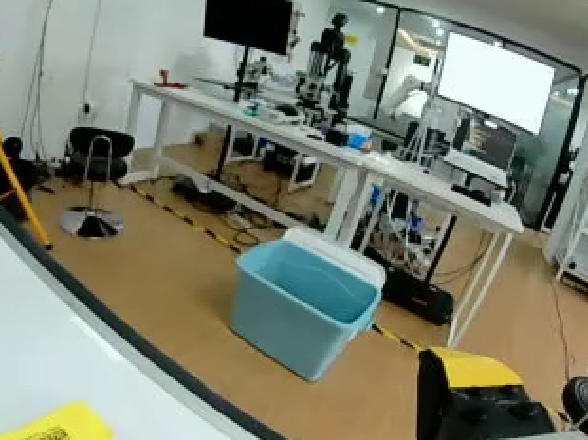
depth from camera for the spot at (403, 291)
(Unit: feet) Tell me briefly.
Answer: About 7.3 feet.
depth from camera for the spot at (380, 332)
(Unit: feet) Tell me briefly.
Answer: About 6.4 feet.
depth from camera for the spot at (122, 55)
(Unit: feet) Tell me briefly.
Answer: About 9.0 feet.
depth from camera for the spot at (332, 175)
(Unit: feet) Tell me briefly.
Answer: About 13.9 feet.
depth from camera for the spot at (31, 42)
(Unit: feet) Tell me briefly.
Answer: About 6.6 feet.
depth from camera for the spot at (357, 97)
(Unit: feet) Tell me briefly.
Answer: About 18.9 feet.
